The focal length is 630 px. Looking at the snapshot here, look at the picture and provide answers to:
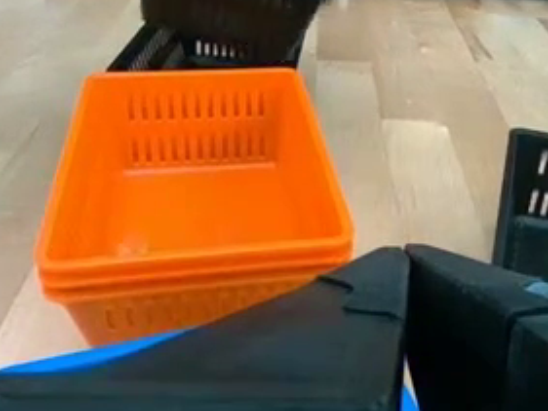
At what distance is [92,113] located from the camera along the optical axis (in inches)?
13.55

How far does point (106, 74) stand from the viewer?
1.163 ft

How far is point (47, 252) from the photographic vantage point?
0.246m

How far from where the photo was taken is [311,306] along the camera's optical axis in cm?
7.0

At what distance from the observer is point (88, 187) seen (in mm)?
320

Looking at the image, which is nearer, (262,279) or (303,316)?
(303,316)

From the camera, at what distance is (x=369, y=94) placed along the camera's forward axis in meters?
0.510

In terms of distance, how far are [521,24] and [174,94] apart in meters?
0.465

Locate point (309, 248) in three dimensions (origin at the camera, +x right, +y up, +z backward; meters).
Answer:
(0.013, -0.016, -0.233)

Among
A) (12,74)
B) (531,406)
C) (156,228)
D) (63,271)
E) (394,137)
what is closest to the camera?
(531,406)

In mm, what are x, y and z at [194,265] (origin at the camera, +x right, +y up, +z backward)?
(-28, -22, -235)

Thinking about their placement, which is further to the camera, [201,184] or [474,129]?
[474,129]

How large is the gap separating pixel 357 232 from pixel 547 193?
4.49 inches

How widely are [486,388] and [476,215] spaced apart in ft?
1.062

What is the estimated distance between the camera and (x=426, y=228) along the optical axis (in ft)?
1.203

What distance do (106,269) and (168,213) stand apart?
0.434ft

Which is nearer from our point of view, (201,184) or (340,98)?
(201,184)

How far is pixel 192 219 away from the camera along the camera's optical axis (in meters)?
0.360

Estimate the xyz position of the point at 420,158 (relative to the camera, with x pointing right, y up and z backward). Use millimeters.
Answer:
(102, 32, -430)

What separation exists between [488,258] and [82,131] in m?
0.225

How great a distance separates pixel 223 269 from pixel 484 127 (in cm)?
30.5

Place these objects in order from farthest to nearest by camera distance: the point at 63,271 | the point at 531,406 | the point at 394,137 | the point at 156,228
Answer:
the point at 394,137
the point at 156,228
the point at 63,271
the point at 531,406

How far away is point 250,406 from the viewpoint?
0.040 m
